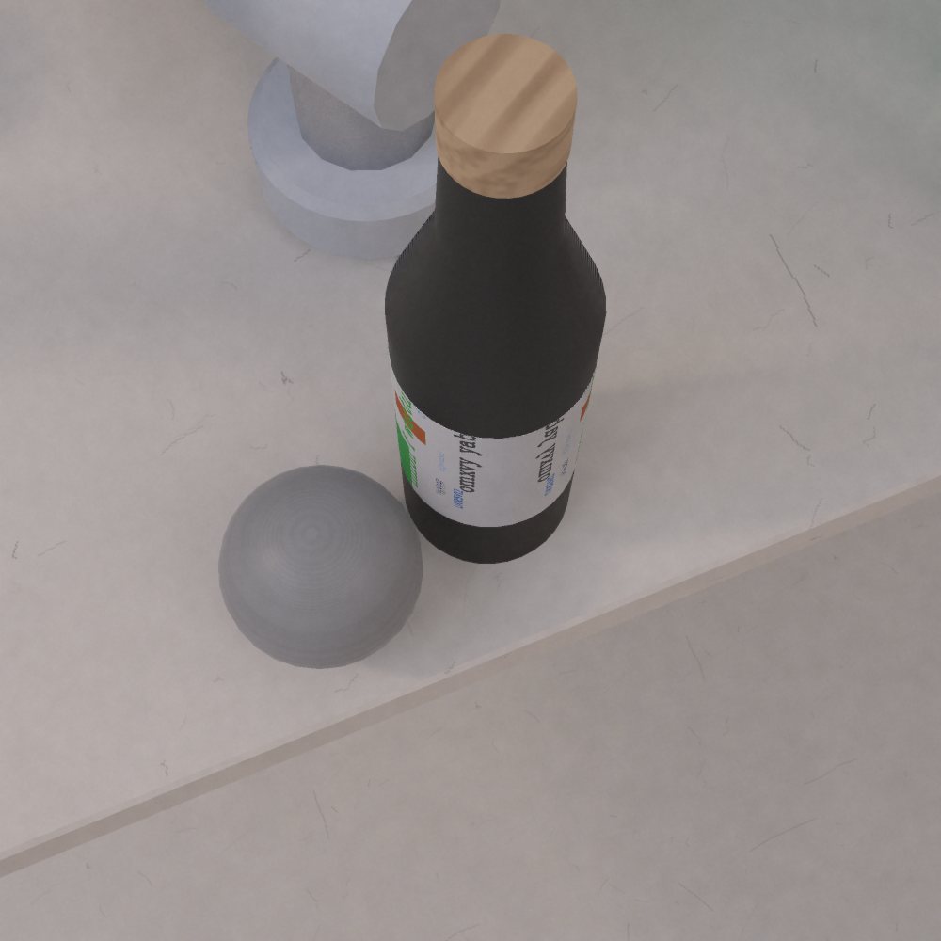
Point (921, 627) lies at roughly 128.3 cm from the camera.
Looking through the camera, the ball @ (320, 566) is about 43.1 cm away.
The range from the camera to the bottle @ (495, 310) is 34.7 cm.
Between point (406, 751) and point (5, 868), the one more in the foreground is point (5, 868).
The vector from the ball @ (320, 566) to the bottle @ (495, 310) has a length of 12.1 cm.
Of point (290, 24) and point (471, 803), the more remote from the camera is point (471, 803).
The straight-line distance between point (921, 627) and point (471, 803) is 43.7 cm.
